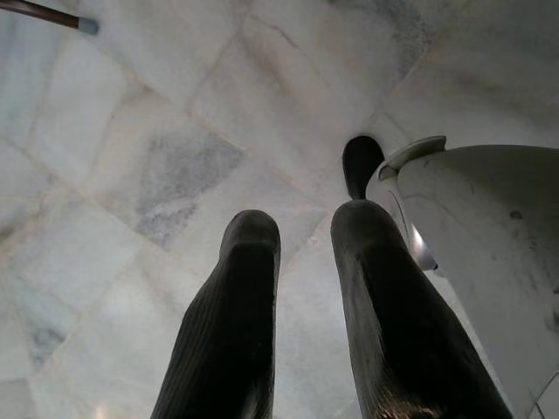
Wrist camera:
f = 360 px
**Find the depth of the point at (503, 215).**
131 mm

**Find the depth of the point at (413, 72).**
582 mm

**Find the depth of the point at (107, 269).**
715 mm

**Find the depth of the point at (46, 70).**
670 mm

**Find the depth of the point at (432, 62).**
577 mm

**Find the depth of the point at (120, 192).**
686 mm

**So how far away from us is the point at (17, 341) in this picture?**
776 mm

